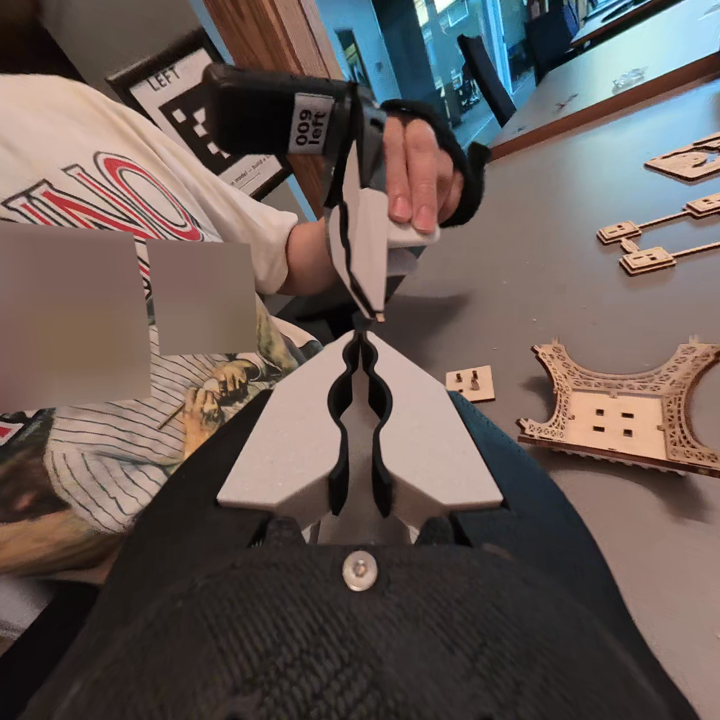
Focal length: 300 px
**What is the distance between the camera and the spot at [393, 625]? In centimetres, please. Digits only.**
4.4

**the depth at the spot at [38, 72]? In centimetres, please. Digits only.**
275.7

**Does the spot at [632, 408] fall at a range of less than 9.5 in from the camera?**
Yes

